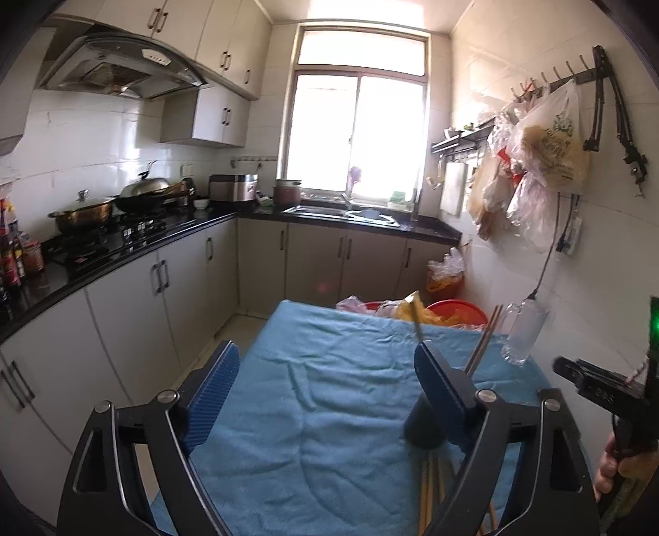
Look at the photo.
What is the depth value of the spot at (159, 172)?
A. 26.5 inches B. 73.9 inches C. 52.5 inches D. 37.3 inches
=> C
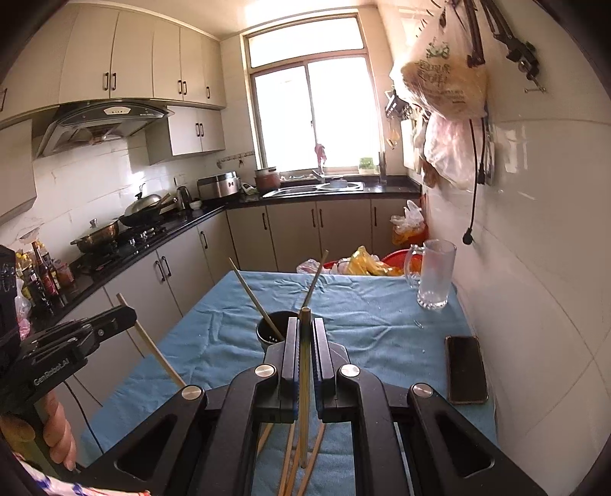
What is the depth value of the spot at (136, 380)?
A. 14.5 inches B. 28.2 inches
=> A
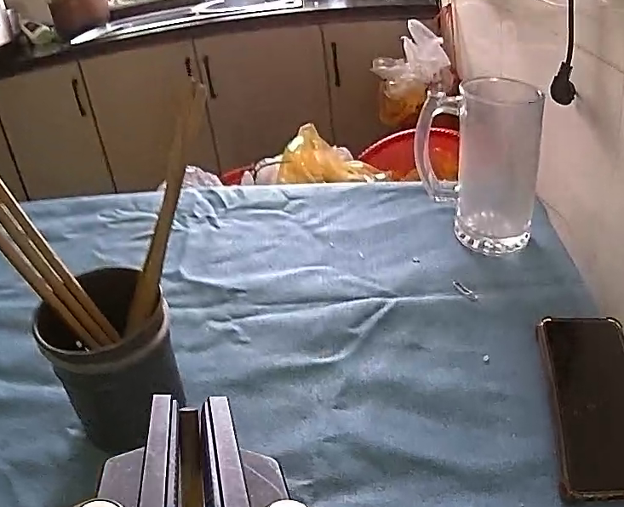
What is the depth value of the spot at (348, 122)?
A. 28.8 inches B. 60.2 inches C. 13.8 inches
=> B
